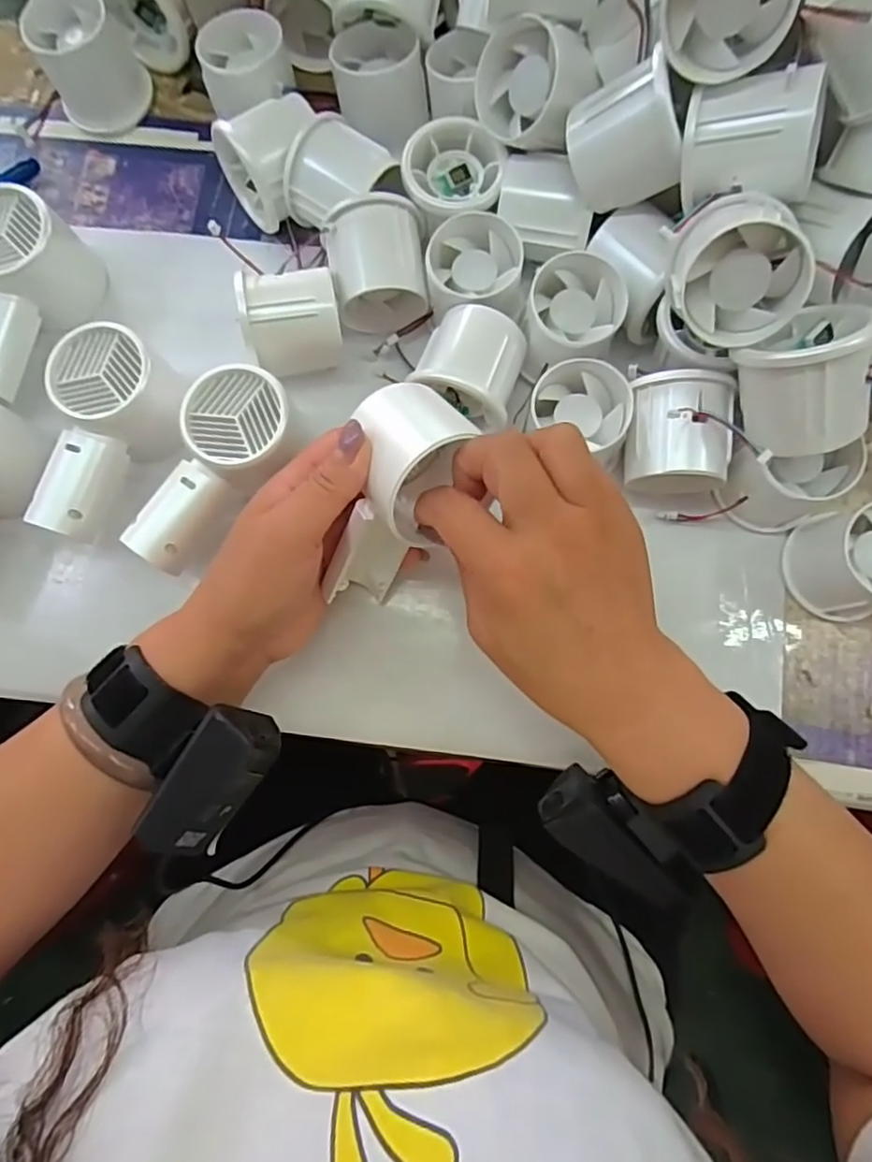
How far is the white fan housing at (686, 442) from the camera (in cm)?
32.6
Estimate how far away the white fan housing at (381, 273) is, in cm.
35.2
